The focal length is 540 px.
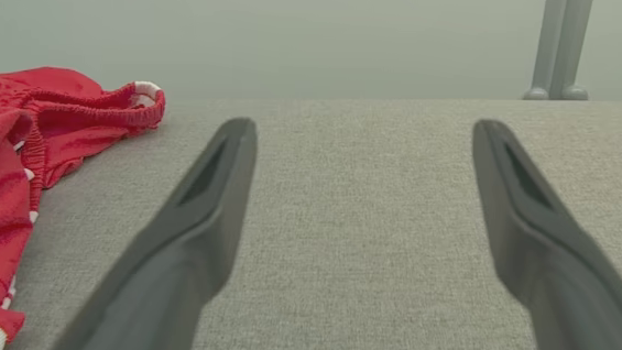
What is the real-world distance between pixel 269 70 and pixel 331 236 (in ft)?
1.709

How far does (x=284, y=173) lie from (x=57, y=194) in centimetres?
15.1

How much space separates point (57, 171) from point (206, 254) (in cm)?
34.1

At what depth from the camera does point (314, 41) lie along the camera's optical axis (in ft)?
2.528

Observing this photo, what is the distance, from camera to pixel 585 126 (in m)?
0.433

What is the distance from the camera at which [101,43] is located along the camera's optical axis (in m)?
0.783

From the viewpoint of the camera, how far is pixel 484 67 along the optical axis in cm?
78.4

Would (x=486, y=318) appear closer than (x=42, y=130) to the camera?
Yes

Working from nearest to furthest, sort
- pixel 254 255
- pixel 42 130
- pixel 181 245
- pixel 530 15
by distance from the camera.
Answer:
1. pixel 181 245
2. pixel 254 255
3. pixel 42 130
4. pixel 530 15

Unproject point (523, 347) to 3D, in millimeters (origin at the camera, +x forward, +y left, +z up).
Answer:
(253, -99, -80)

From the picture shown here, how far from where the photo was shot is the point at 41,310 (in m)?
0.287

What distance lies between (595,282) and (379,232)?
0.251 metres

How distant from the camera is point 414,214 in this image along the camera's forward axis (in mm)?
333

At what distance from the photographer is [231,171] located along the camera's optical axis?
0.091 metres

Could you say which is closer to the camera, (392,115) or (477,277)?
(477,277)

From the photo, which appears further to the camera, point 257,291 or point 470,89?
point 470,89

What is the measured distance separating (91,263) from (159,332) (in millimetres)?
265

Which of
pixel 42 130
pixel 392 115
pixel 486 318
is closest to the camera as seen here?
pixel 486 318

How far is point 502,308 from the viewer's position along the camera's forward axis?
0.271 metres

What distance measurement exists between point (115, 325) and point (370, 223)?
26.7 cm

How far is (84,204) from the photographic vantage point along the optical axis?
0.361 meters

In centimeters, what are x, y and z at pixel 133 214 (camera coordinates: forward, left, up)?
(34.9, 11.0, -2.4)

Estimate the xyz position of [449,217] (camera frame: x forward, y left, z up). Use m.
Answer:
(0.330, -0.085, -0.026)
